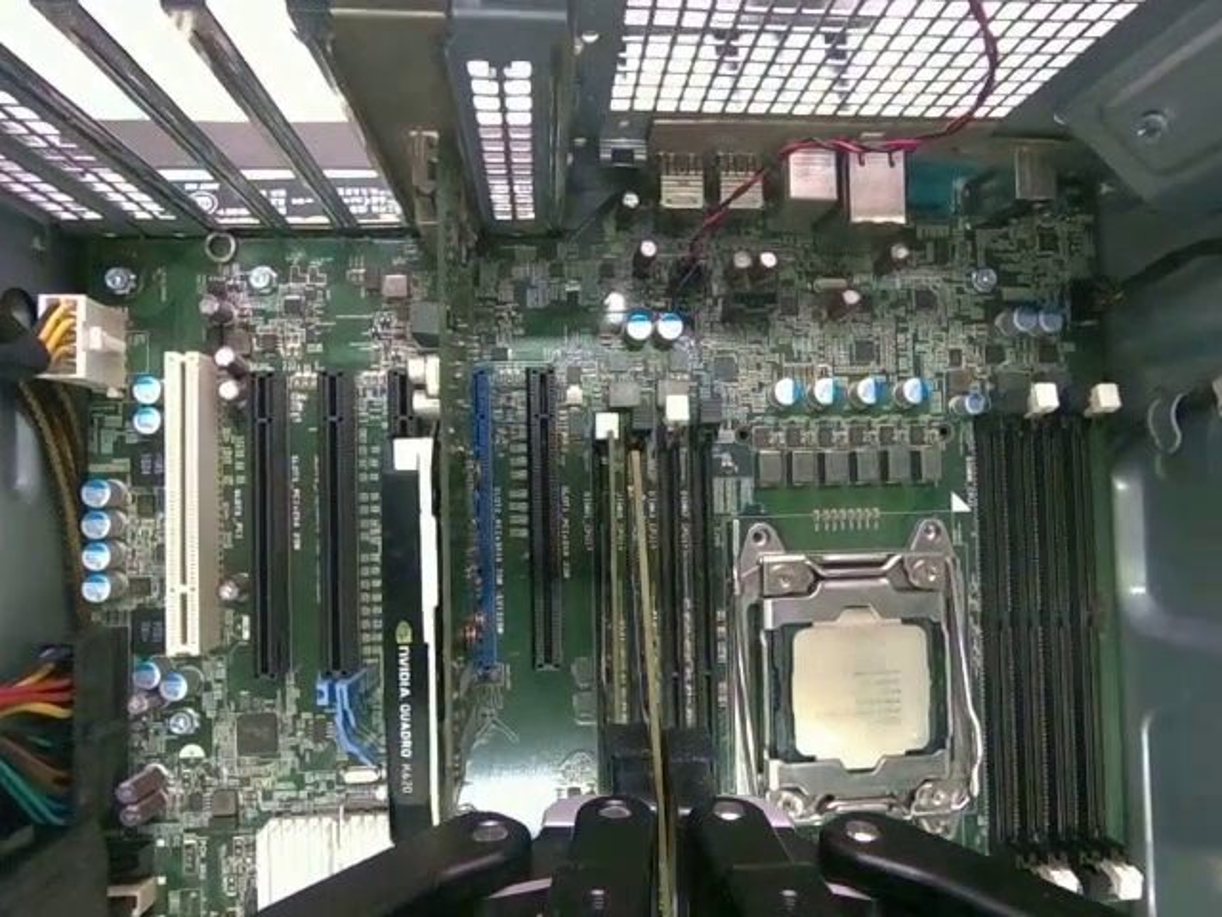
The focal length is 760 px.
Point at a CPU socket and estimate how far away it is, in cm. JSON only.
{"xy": [854, 715], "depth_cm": 23.1}
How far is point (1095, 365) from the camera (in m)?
0.249
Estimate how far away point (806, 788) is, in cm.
23.1
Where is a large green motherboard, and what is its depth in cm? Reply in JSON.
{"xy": [554, 400], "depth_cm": 23.0}
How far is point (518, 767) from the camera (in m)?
0.230
